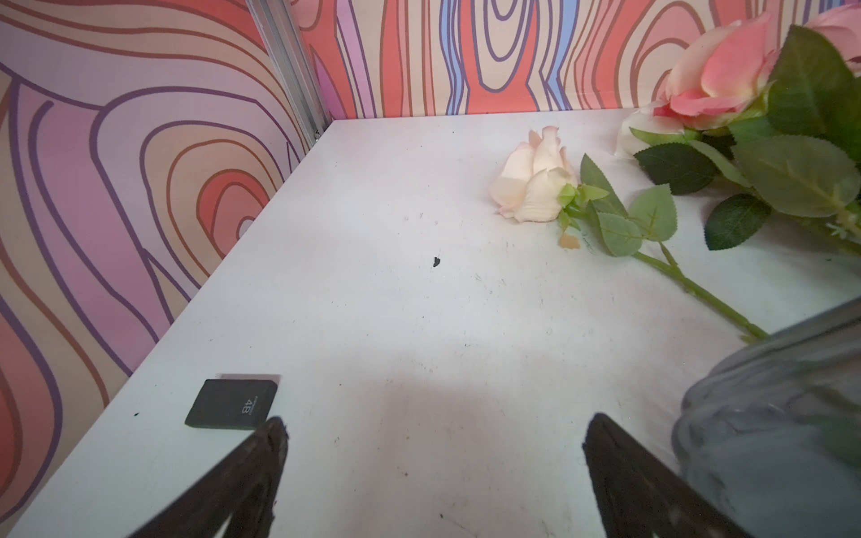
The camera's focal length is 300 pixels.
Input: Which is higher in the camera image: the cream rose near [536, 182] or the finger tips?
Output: the cream rose near [536, 182]
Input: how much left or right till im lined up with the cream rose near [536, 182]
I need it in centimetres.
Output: 7.3 centimetres to the right
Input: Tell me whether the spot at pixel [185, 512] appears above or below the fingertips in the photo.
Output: below
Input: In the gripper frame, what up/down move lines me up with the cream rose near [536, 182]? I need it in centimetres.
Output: 4.2 centimetres up
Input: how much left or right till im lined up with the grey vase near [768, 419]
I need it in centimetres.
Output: 10.2 centimetres to the right
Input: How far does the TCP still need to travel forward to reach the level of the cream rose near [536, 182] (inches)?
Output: 5.7 inches
